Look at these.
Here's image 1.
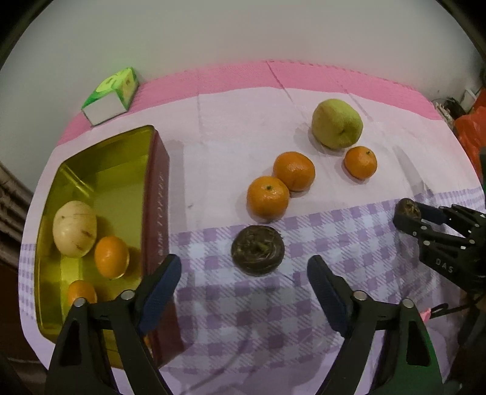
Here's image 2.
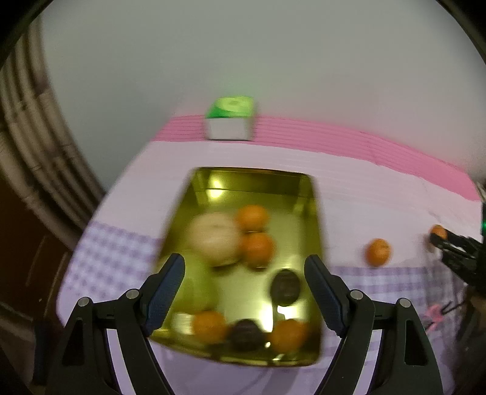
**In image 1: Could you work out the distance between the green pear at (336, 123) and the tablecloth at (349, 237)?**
123 mm

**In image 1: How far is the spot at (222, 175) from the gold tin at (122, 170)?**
142 mm

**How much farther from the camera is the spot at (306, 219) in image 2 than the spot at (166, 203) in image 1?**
82 mm

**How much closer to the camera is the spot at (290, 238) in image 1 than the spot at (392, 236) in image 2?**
69 mm

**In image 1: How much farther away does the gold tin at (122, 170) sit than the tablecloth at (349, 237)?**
48 mm

